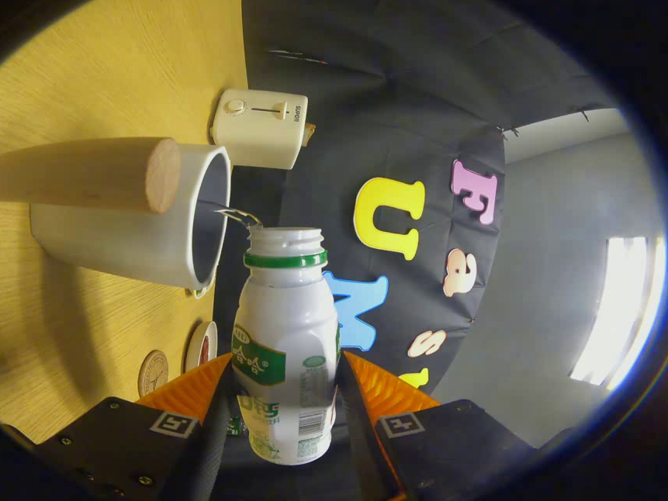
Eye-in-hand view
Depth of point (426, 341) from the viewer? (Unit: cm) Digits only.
119.6
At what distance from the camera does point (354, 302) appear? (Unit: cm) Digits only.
102.7
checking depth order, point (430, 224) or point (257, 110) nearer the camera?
point (257, 110)
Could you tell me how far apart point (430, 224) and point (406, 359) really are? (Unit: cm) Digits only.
77.9
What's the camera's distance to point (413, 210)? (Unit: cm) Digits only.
114.0
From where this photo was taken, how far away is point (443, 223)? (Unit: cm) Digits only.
120.8
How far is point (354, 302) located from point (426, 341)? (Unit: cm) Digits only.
53.1
